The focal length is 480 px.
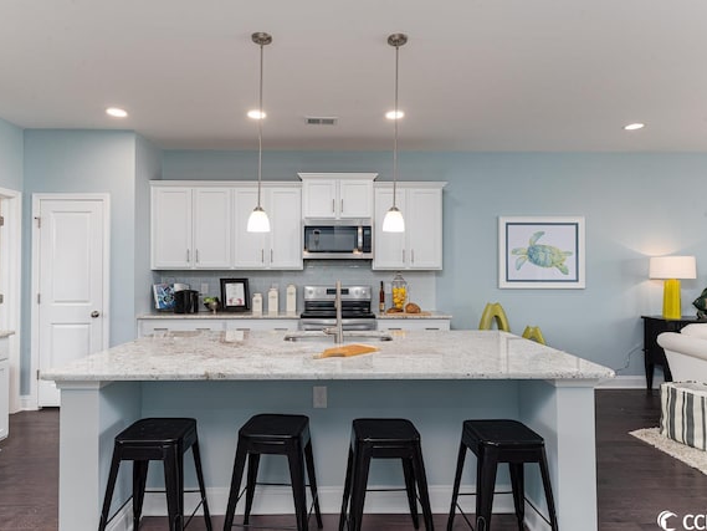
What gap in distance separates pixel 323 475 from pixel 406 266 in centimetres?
273

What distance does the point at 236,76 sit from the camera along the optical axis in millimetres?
3227

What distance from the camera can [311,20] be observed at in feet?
8.32

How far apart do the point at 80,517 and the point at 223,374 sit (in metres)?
0.87

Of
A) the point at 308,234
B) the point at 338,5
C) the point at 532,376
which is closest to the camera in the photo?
the point at 532,376

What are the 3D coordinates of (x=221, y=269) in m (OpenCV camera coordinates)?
(-1.32, 0.04, 4.75)

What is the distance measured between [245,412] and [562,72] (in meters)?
2.93

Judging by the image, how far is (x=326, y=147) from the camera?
5.00m

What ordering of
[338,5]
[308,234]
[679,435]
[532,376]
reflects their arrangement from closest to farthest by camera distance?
[532,376], [338,5], [679,435], [308,234]

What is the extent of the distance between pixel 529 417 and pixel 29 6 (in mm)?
3224

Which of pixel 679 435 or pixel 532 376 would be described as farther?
pixel 679 435

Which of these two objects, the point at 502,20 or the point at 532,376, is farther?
the point at 502,20

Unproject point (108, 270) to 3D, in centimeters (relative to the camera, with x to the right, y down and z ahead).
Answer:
(-224, 5, 433)

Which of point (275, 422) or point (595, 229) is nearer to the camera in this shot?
point (275, 422)

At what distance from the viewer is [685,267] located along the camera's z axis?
16.4 feet

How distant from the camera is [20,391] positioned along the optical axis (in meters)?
4.35

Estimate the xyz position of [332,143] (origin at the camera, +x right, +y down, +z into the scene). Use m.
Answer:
(-0.22, -1.24, 4.87)

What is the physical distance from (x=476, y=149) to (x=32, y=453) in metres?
4.78

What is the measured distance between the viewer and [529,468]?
7.78ft

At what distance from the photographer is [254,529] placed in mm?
2318

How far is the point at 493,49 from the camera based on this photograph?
2.87 metres

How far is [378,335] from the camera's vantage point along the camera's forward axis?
2940 mm

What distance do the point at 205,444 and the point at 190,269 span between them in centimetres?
262
